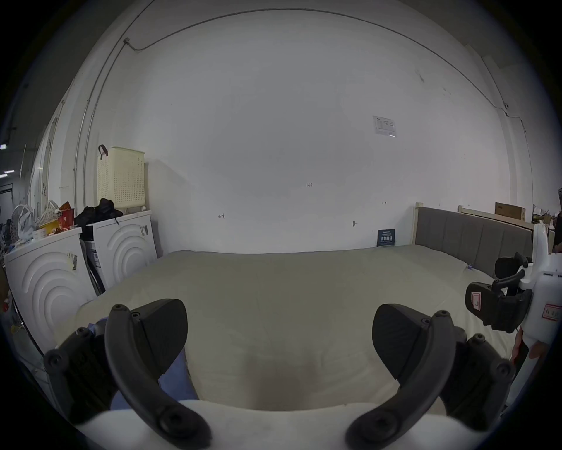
- Does the spot at pixel (x=262, y=340) lie beyond 900 millimeters of the camera?
- No.
- Does the spot at pixel (x=270, y=297) lie beyond 1000 millimeters of the camera?
- No.
- Does the spot at pixel (x=415, y=228) lie beyond 2000 millimeters of the camera?
- No.
- Does the spot at pixel (x=215, y=145) lie beyond 600 millimeters of the camera?
- Yes.
